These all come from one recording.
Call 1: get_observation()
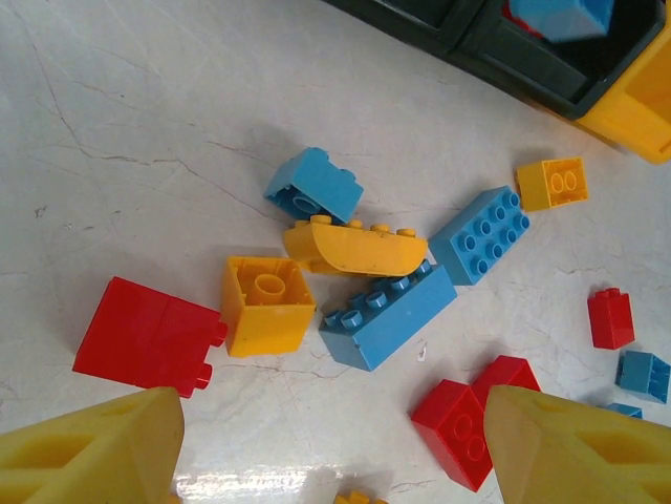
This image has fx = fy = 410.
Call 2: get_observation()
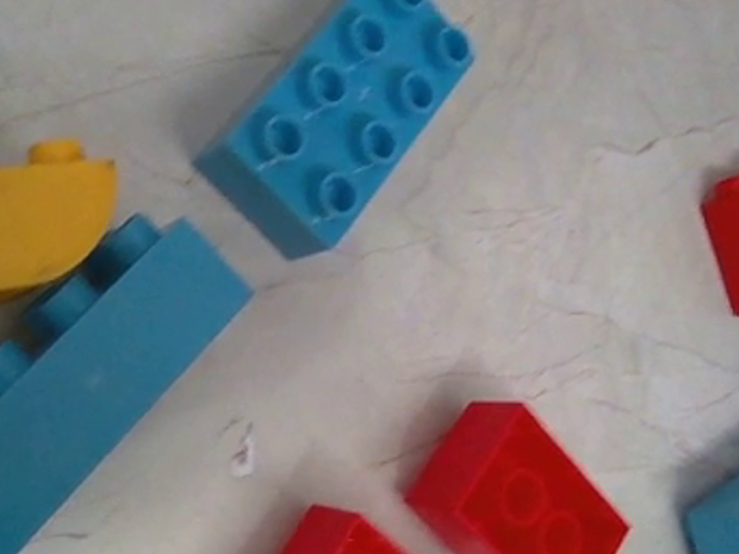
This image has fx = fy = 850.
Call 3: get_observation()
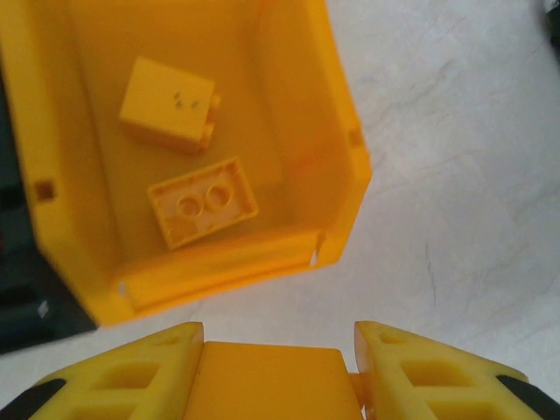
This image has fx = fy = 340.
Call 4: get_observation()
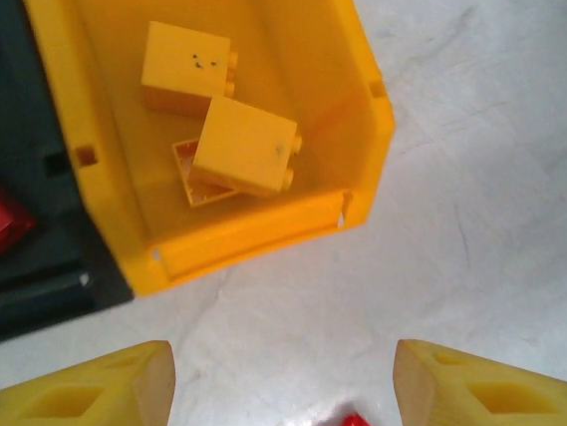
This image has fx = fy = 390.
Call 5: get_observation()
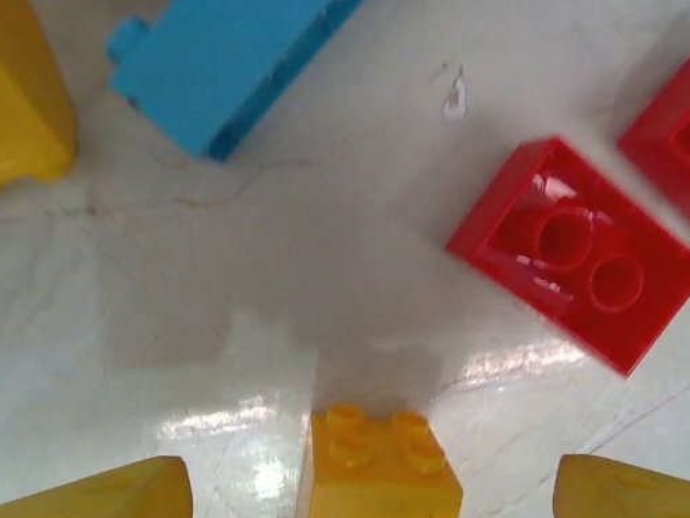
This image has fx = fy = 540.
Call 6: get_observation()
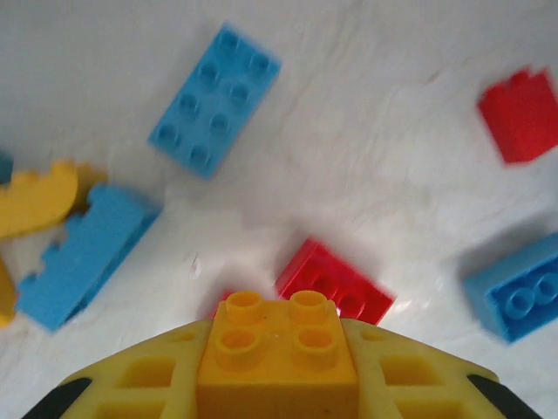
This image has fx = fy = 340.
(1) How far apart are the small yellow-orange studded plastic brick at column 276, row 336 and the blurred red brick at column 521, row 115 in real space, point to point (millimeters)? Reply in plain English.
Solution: The real-world distance between the small yellow-orange studded plastic brick at column 276, row 336 and the blurred red brick at column 521, row 115 is approximately 174 mm.
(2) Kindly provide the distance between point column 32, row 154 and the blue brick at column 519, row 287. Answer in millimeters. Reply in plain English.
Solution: The direct distance between point column 32, row 154 and the blue brick at column 519, row 287 works out to 248 mm.
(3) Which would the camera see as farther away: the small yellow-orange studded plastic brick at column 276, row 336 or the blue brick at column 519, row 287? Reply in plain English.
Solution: Depth comparison of the small yellow-orange studded plastic brick at column 276, row 336 and the blue brick at column 519, row 287: the farther is the blue brick.
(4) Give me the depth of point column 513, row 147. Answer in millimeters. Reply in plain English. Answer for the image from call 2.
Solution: Point column 513, row 147 appears at a camera distance of 235 mm.
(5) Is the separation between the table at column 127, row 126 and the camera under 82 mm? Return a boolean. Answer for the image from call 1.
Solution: false
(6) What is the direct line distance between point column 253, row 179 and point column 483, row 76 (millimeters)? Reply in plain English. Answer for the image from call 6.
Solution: Going straight from point column 253, row 179 to point column 483, row 76 covers 137 mm.
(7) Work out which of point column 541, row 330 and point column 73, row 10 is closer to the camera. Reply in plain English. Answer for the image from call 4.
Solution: When point column 541, row 330 and point column 73, row 10 are compared by distance to the camera, the closer is point column 73, row 10.
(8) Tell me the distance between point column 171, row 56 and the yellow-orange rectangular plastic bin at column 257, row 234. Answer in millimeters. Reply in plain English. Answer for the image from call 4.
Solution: The 3D distance between point column 171, row 56 and the yellow-orange rectangular plastic bin at column 257, row 234 comes to 92 mm.
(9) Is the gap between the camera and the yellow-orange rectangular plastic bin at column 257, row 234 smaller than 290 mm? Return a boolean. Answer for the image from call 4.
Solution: true
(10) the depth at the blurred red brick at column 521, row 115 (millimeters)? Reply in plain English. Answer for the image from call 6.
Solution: The camera is separated from the blurred red brick at column 521, row 115 by 171 mm.
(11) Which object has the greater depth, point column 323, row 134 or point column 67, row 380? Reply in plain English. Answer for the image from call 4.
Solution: Seen from the camera, of point column 323, row 134 and point column 67, row 380 the further one is point column 323, row 134.
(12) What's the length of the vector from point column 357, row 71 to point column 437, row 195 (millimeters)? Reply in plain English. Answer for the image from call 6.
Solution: The actual distance between point column 357, row 71 and point column 437, row 195 is close to 79 mm.
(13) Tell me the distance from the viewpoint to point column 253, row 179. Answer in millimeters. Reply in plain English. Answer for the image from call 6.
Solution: The z-distance from the camera to point column 253, row 179 is 175 mm.
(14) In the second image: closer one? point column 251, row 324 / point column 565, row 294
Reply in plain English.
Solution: Checking point column 251, row 324 against point column 565, row 294, the one with less depth is point column 251, row 324.
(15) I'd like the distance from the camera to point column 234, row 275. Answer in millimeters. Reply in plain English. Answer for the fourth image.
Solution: The scene depth at point column 234, row 275 is 218 mm.
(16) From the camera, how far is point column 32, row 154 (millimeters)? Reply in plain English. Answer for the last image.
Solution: From the lens, point column 32, row 154 is about 164 mm away.
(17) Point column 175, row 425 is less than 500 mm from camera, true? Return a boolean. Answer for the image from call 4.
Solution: true
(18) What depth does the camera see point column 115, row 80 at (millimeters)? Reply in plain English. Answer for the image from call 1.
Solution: Along the camera's viewing axis, point column 115, row 80 is 166 mm out.
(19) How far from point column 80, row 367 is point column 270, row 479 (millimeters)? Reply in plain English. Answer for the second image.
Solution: Measured in 3D, the distance from point column 270, row 479 to point column 80, row 367 is 63 mm.
